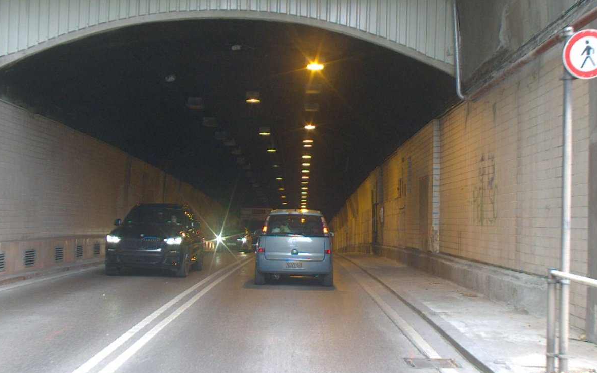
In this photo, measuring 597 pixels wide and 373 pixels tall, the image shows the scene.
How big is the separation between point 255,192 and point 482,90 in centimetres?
5260

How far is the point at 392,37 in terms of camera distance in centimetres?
1686

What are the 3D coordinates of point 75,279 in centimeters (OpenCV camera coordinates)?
(-484, 192, 1770)

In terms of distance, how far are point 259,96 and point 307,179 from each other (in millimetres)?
32891

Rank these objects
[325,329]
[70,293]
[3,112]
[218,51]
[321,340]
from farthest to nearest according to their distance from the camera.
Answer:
[218,51] → [3,112] → [70,293] → [325,329] → [321,340]

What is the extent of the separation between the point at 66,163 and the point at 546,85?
15.1m

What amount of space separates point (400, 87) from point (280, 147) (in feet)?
72.8

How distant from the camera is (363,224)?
43169 mm

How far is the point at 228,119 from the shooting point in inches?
1304

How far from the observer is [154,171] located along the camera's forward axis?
36.1 m

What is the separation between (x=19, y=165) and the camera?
62.4ft

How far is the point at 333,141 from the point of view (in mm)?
36360

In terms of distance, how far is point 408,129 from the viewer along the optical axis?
2590cm

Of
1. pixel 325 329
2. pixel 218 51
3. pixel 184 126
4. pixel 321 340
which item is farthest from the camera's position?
pixel 184 126

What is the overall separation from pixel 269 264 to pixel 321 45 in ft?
16.9

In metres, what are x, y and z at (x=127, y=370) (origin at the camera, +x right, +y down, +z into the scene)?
(-1.61, 1.65, 7.69)

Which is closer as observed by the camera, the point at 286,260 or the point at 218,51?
the point at 286,260

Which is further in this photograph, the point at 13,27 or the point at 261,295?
the point at 13,27

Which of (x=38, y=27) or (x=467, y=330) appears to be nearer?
(x=467, y=330)

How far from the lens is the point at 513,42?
1343cm

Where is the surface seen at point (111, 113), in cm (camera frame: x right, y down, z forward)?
(-575, -215, 2532)

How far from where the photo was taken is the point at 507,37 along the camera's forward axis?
13.6m

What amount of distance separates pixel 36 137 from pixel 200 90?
7008 millimetres
